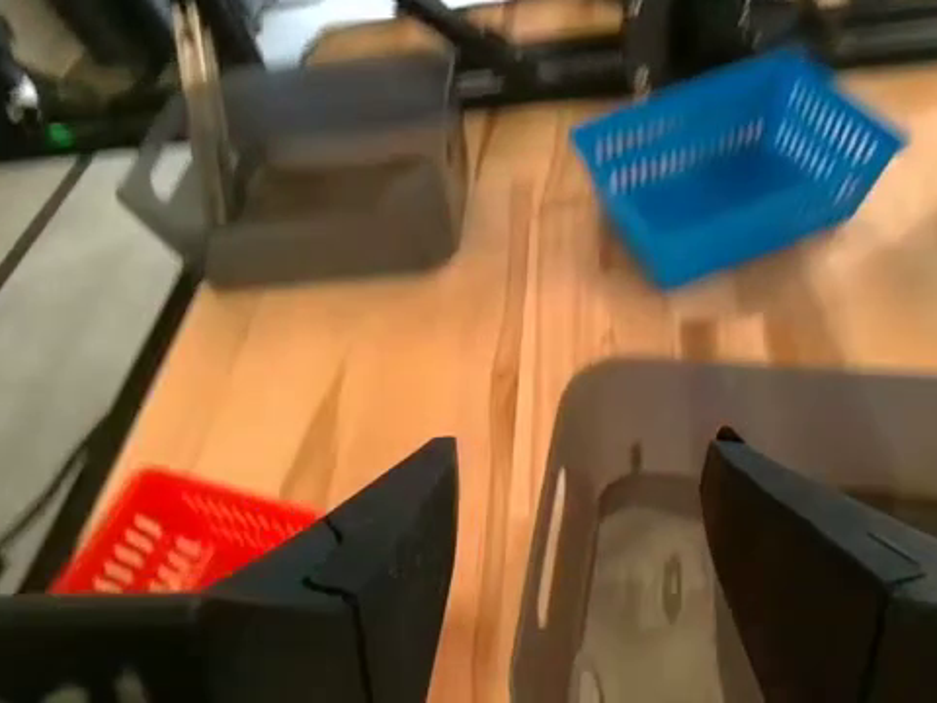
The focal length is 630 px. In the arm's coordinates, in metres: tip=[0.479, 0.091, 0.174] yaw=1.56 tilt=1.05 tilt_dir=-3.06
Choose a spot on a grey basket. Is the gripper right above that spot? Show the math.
Grey basket: at (346, 135)
Spot straight below the gripper: (628, 685)
Gap right in the picture: about -0.165 m
Gap up in the picture: about 0.352 m
Picture right, in the arm's axes = (cos(yaw), sin(yaw)) = (cos(1.56), sin(1.56)) = (0.011, 1.000)
Picture up, in the arm's axes = (-sin(yaw), cos(yaw)) = (-1.000, 0.011)
Move = gap right * picture right + gap up * picture up = -0.165 * (0.011, 1.000) + 0.352 * (-1.000, 0.011) = (-0.354, -0.161) m
Target = tip + move = (0.479, 0.091) + (-0.354, -0.161) = (0.125, -0.070) m
Distance to move = sqrt((-0.354)^2 + (-0.161)^2) = 0.389 m
Lined up (within 0.02 m)? 0.389 >= 0.02, so no
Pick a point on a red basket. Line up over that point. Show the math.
Red basket: at (186, 528)
Spot straight below the gripper: (628, 685)
Gap right in the picture: about -0.199 m
Gap up in the picture: about 0.067 m
Picture right, in the arm's axes = (cos(yaw), sin(yaw)) = (cos(1.56), sin(1.56)) = (0.011, 1.000)
Picture up, in the arm's axes = (-sin(yaw), cos(yaw)) = (-1.000, 0.011)
Move = gap right * picture right + gap up * picture up = -0.199 * (0.011, 1.000) + 0.067 * (-1.000, 0.011) = (-0.069, -0.198) m
Target = tip + move = (0.479, 0.091) + (-0.069, -0.198) = (0.410, -0.107) m
Distance to move = sqrt((-0.069)^2 + (-0.198)^2) = 0.210 m
Lined up to begin with (within 0.02 m)? 0.210 >= 0.02, so no
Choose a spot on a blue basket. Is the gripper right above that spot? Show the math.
Blue basket: at (736, 165)
Spot straight below the gripper: (628, 685)
Gap right in the picture: about 0.103 m
Gap up in the picture: about 0.307 m
Picture right, in the arm's axes = (cos(yaw), sin(yaw)) = (cos(1.56), sin(1.56)) = (0.011, 1.000)
Picture up, in the arm's axes = (-sin(yaw), cos(yaw)) = (-1.000, 0.011)
Move = gap right * picture right + gap up * picture up = 0.103 * (0.011, 1.000) + 0.307 * (-1.000, 0.011) = (-0.306, 0.106) m
Target = tip + move = (0.479, 0.091) + (-0.306, 0.106) = (0.173, 0.197) m
Distance to move = sqrt((-0.306)^2 + 0.106^2) = 0.324 m
Lined up (within 0.02 m)? 0.324 >= 0.02, so no
